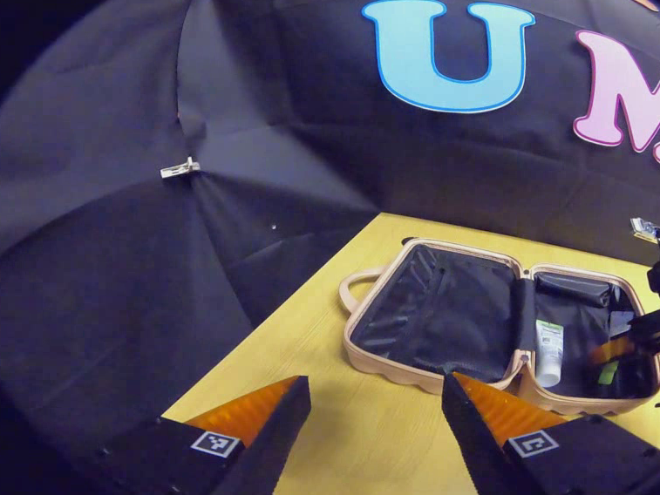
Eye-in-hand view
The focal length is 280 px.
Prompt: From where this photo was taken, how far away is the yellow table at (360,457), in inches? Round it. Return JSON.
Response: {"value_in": 9}

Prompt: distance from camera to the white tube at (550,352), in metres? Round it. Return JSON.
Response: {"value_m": 0.27}

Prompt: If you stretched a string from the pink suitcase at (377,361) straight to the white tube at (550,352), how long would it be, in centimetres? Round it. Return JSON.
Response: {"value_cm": 25}

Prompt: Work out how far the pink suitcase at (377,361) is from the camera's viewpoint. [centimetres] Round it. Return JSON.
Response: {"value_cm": 31}

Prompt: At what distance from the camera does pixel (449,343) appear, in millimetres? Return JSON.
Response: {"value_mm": 316}

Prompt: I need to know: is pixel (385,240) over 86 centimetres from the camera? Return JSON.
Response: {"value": false}

